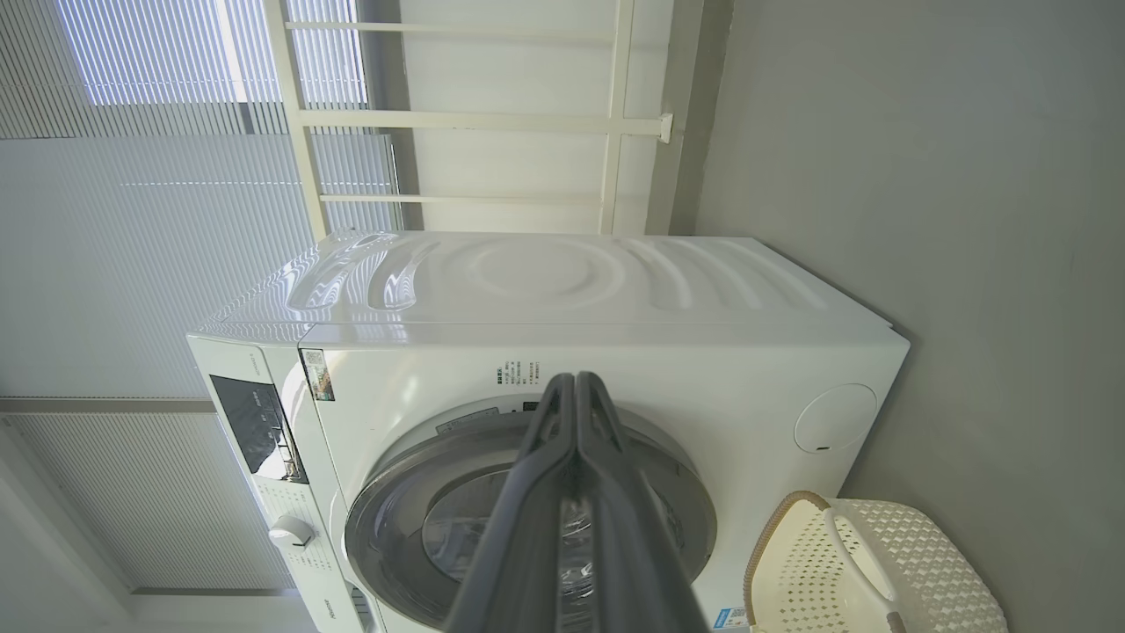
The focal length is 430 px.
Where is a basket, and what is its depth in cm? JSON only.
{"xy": [914, 571], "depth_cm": 38.2}
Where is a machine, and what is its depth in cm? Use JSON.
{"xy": [615, 290], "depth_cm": 54.0}
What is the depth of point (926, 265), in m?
0.47
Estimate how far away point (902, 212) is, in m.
0.50
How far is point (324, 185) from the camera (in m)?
1.07
